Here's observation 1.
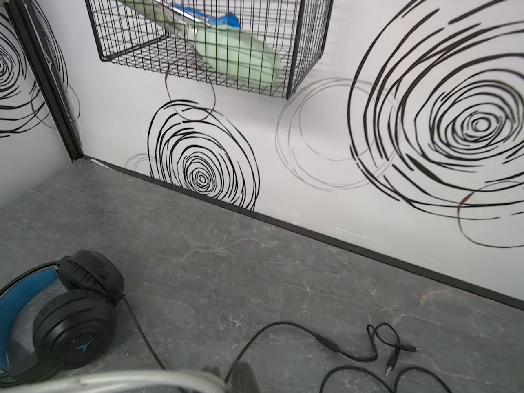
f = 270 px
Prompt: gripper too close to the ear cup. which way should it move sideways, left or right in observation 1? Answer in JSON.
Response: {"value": "right"}

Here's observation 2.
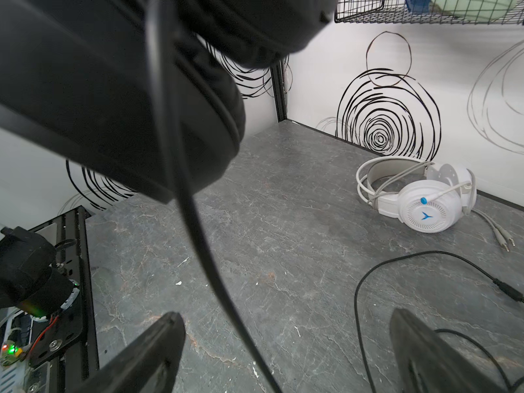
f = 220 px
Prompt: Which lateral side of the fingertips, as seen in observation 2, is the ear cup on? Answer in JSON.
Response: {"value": "right"}

